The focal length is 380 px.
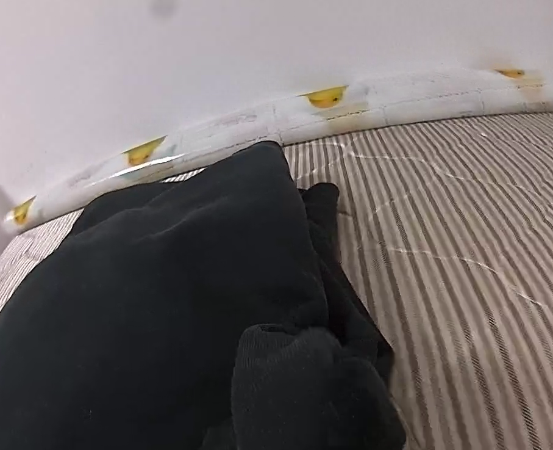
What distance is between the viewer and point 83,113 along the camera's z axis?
491 mm

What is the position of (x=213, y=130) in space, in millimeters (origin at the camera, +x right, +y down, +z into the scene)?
(-81, -124, 474)

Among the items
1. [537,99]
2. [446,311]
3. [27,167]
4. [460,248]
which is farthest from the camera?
[27,167]

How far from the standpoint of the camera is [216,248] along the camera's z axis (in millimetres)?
158

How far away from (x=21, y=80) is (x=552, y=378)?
0.688 metres

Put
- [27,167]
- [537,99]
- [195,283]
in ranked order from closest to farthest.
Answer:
[195,283] → [537,99] → [27,167]

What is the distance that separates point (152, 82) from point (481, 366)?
19.62 inches

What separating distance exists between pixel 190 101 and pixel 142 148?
0.090 metres

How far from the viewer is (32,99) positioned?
47.2 cm

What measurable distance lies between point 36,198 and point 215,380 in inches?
21.60

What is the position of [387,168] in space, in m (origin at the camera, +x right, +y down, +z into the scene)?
(0.105, -0.057, 0.350)

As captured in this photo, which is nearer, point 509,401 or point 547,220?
point 509,401

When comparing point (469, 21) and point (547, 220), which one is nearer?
point (547, 220)

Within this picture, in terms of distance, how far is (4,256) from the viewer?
0.479 m

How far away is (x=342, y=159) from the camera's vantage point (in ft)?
1.276

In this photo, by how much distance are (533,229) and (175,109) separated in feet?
1.477

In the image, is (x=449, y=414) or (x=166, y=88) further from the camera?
(x=166, y=88)

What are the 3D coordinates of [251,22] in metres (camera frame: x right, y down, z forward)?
(-0.035, -0.265, 0.439)

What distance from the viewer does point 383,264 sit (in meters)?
0.238

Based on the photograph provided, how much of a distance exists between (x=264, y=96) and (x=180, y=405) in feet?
1.445

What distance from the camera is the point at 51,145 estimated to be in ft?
1.676

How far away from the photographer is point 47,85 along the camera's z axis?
1.521 ft

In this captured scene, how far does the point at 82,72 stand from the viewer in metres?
0.461
